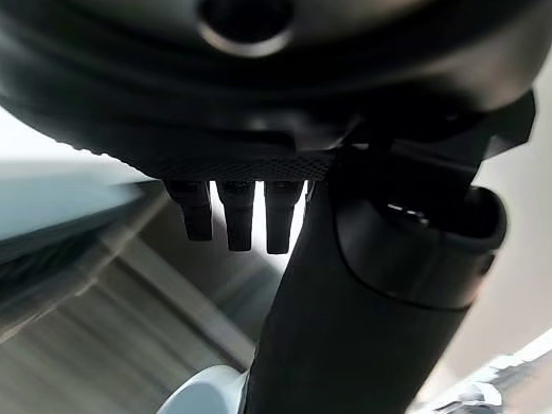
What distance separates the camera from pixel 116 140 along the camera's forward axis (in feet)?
0.203

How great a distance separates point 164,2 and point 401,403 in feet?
0.279

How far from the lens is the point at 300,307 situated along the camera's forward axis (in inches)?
2.65

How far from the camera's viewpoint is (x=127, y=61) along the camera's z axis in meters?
0.047

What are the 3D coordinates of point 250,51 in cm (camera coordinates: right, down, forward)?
(-0.4, -2.2, 4.8)

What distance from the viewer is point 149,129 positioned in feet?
0.193

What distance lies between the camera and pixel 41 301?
204mm

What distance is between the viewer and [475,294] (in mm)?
59

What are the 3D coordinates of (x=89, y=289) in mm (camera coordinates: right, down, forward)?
(-151, 67, 253)

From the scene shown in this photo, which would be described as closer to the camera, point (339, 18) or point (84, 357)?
point (339, 18)

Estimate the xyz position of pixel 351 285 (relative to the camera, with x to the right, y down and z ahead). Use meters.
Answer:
(0.014, 0.015, 0.060)

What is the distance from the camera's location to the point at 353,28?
4.4cm

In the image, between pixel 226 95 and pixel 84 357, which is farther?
pixel 84 357

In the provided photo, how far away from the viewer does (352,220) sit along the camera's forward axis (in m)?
0.059

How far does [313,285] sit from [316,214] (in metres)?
0.015

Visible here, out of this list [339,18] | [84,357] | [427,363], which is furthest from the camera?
[84,357]

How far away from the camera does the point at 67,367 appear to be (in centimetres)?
19.9

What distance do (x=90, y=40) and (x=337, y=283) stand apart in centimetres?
5.5

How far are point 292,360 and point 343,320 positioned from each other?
0.68 inches

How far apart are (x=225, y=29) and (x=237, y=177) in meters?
0.036

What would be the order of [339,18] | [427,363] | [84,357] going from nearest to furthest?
[339,18], [427,363], [84,357]

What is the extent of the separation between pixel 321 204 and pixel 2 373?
212mm
